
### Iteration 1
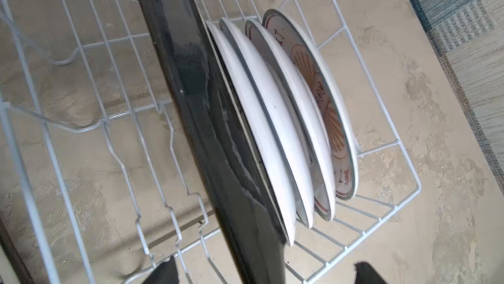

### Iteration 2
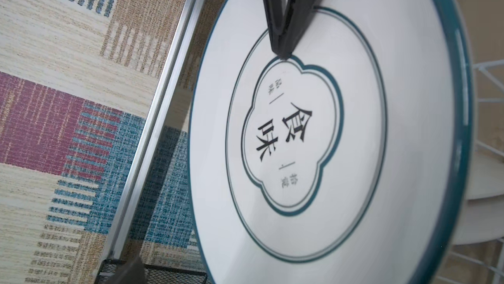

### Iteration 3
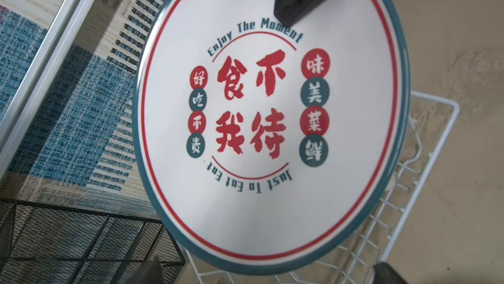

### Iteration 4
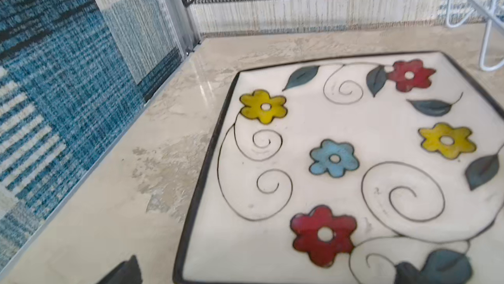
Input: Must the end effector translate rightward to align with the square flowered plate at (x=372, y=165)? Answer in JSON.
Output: {"result": true}
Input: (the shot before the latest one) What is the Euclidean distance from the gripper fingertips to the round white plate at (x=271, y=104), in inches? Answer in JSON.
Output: {"result_in": 4}
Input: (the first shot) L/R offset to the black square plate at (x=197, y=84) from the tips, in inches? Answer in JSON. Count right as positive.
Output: {"right_in": -1}
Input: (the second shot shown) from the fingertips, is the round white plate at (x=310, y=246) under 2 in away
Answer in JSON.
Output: {"result": true}
